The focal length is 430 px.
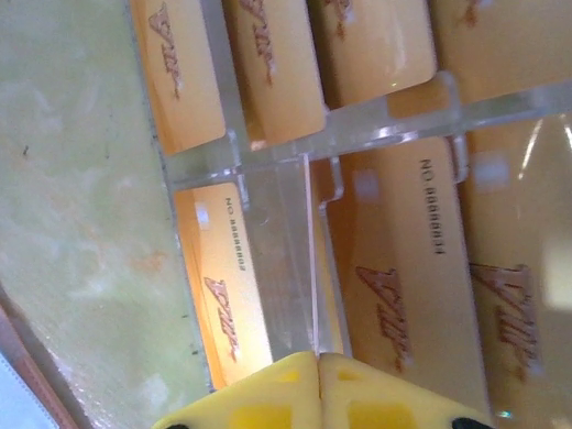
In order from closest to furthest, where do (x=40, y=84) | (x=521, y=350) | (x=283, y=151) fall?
(x=521, y=350) → (x=283, y=151) → (x=40, y=84)

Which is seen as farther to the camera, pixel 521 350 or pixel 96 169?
pixel 96 169

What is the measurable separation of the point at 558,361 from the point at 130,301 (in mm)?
157

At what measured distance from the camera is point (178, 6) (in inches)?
5.53

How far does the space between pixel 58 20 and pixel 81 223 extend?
0.081m

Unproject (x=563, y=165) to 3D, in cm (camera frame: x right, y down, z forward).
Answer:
(6.5, -1.1, 9.5)

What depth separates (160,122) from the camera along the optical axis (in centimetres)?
17.1

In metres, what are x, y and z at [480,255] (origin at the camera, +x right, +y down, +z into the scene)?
(0.052, 0.011, 0.113)

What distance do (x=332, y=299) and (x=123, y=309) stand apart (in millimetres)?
96

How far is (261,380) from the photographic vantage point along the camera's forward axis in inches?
3.11

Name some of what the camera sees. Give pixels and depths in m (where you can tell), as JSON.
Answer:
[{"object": "clear stand", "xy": [396, 117]}, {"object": "credit cards", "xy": [275, 52], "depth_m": 0.127}]

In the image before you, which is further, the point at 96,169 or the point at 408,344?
the point at 96,169

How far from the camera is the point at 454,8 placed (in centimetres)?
9.9

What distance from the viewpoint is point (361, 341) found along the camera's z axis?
0.453 ft

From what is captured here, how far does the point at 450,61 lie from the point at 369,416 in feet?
0.272

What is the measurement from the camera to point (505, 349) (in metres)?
0.113

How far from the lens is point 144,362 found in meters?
0.188

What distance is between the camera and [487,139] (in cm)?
10.4
